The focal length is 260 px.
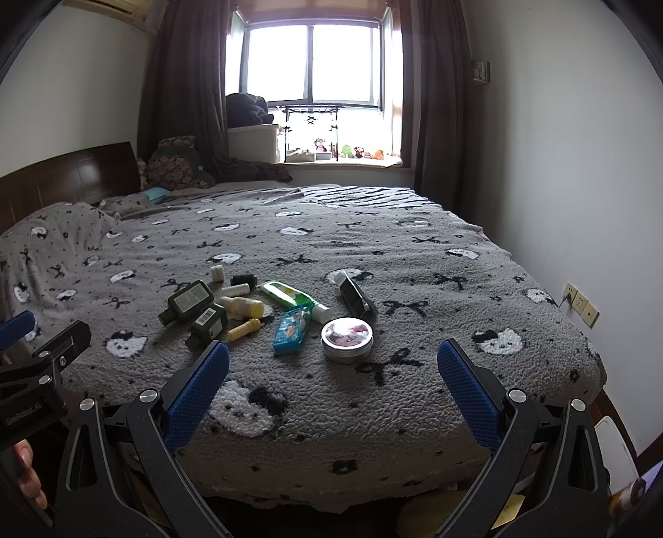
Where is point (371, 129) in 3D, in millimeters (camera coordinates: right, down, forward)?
(409, -1423, 2243)

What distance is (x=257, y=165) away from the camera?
65.93 inches

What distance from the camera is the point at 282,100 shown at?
6.755 ft

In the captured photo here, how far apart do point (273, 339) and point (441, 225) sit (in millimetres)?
693

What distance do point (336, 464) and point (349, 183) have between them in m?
1.804

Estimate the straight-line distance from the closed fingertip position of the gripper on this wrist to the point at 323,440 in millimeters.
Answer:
179

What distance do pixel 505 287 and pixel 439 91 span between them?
64.29 inches

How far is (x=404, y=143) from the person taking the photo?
5.619 feet

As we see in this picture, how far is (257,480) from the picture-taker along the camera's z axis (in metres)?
0.213

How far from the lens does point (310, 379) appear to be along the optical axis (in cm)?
29.5

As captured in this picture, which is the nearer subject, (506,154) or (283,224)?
(283,224)

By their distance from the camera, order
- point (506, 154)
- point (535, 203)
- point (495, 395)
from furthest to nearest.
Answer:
point (506, 154), point (535, 203), point (495, 395)

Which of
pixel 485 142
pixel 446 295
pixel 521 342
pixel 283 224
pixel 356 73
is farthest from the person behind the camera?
pixel 356 73

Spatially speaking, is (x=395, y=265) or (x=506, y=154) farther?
(x=506, y=154)

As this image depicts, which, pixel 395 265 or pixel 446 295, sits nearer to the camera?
pixel 446 295

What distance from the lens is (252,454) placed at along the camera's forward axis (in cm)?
22.3

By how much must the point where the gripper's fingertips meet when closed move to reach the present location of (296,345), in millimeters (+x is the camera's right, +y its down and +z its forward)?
(-46, 61, 199)

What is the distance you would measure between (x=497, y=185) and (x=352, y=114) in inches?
60.50

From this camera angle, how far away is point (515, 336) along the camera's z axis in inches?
13.09

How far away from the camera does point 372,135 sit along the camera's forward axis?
2.274m

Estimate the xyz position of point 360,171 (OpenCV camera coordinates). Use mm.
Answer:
(215, -736, 1764)

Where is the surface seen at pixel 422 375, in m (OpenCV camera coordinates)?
(0.116, 0.132, 0.291)

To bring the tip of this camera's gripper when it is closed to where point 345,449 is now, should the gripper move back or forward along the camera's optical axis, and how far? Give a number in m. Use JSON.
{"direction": "forward", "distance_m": 0.100}

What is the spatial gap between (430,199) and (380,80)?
143.3 cm

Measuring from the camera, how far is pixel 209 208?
42.27 inches

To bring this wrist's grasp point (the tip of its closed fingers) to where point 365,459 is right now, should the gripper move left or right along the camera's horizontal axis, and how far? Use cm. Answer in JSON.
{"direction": "right", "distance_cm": 3.7}

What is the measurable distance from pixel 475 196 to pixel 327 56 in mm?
1965
